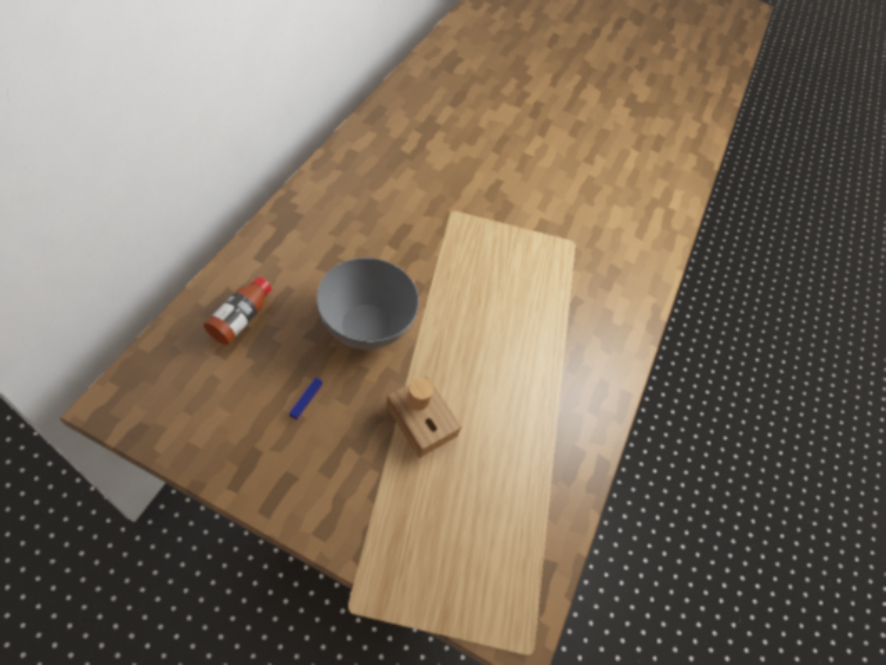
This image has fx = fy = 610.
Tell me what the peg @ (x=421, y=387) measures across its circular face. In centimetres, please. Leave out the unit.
3.4
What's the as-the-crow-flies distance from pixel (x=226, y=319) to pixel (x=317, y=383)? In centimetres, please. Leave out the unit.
16.2
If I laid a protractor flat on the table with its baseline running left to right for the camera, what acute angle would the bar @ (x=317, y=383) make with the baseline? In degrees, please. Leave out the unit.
63
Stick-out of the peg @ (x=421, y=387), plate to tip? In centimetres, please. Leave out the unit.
3.9
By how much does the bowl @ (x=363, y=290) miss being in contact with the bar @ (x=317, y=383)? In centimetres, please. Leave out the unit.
6.3
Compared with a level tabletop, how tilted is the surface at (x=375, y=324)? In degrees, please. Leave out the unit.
0
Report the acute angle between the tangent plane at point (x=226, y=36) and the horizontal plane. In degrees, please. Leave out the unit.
90
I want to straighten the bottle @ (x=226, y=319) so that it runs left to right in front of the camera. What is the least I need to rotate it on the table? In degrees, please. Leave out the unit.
61
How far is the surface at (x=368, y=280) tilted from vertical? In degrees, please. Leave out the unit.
28
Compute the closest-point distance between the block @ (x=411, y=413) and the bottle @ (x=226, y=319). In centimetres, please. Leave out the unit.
24.4
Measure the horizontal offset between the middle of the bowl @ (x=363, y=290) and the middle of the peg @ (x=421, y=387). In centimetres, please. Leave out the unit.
16.5
